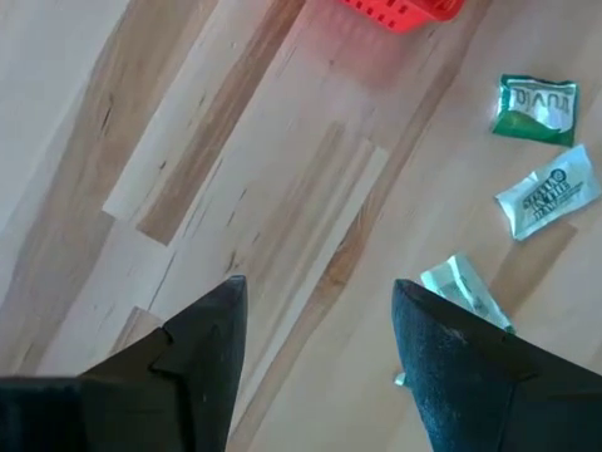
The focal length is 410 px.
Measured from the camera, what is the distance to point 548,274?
252 mm

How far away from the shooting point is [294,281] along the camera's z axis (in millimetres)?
242

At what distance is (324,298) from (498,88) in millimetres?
163

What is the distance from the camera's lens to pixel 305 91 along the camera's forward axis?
0.783 feet

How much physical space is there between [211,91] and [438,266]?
170 mm

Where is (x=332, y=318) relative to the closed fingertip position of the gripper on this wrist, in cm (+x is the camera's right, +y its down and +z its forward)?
(1.2, 3.5, 13.4)

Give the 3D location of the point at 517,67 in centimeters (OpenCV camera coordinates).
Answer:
(13.0, -9.5, 24.6)

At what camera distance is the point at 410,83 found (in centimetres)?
24.2

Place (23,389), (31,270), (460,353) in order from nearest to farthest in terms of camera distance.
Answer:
(23,389), (460,353), (31,270)

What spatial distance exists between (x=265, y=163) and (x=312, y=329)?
102 millimetres

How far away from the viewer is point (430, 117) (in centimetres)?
24.4

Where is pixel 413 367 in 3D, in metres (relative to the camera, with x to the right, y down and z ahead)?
(0.027, 0.034, 0.098)

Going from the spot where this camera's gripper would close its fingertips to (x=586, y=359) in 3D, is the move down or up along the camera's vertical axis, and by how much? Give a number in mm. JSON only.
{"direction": "down", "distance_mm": 64}

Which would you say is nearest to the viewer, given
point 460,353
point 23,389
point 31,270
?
point 23,389

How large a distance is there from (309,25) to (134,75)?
0.105 metres

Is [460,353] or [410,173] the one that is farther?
[410,173]

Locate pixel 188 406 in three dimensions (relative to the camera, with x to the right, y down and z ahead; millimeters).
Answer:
(-19, 30, 67)

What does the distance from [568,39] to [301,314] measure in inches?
9.08

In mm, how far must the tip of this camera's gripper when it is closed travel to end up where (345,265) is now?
135

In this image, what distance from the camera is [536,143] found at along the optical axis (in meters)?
0.249

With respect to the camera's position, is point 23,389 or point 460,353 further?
point 460,353

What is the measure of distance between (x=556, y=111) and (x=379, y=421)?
215 millimetres

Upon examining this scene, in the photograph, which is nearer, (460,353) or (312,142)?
(460,353)

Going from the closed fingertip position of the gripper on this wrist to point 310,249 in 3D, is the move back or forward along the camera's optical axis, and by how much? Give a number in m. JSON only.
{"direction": "forward", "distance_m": 0.132}

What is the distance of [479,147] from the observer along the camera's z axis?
24.7 centimetres

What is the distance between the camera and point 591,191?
0.819ft

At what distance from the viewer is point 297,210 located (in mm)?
240
